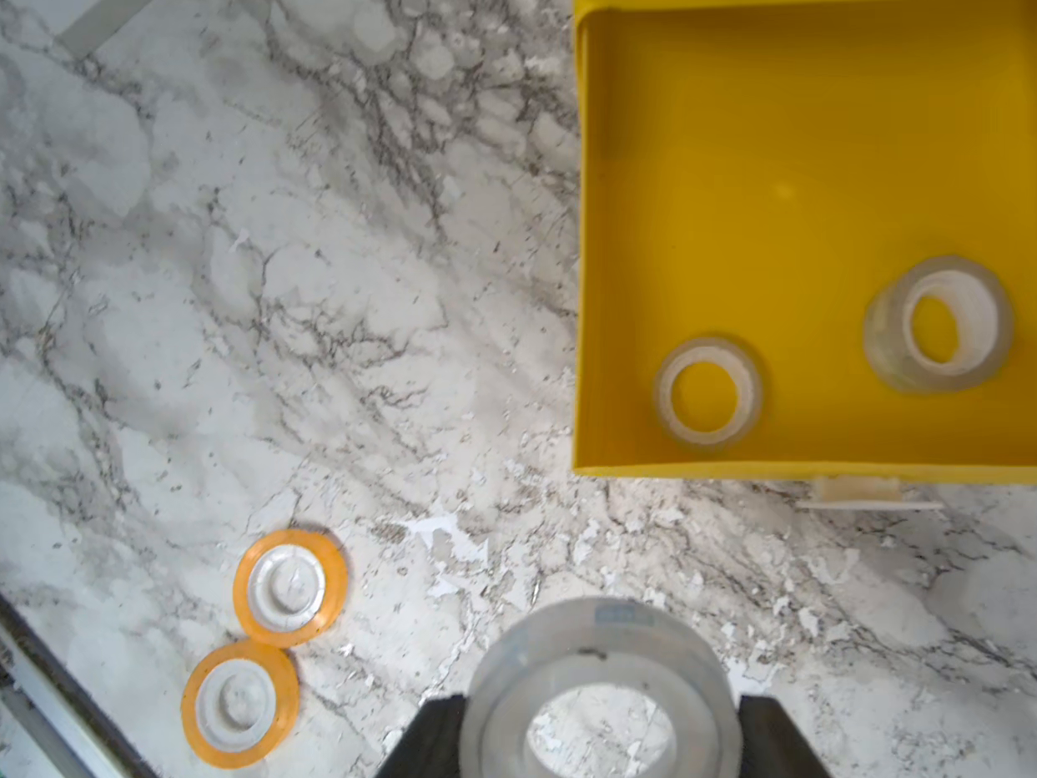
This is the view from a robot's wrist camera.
In this image, is the tape located at x=289, y=593 narrower than 10 centimetres? Write 1 for yes and 0 for no.
1

What's the depth to the tape located at x=289, y=593? Answer in cm. Leave out the unit.
28.5

